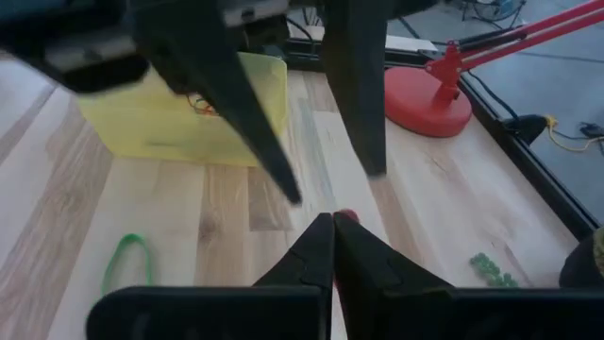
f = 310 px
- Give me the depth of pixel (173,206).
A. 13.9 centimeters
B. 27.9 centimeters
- B.
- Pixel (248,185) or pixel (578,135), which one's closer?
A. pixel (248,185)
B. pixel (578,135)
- A.
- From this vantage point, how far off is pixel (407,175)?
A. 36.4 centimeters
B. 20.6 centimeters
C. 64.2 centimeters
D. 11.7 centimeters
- A.
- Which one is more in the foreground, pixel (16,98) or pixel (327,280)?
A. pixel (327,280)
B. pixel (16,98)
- A.
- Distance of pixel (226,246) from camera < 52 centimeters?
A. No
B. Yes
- B.
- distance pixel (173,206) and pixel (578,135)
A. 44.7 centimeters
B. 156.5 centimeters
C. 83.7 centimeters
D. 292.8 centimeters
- D.
